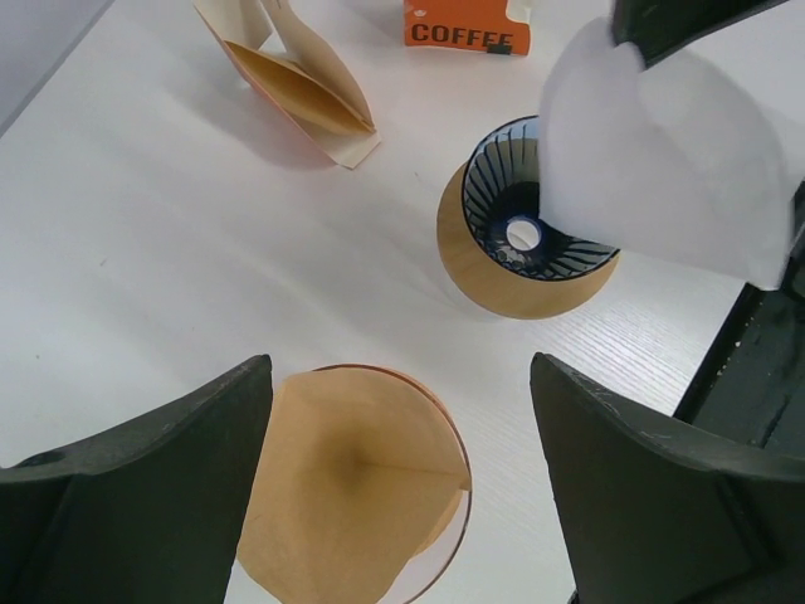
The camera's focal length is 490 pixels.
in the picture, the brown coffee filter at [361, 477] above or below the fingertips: below
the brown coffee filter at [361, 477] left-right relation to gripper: left
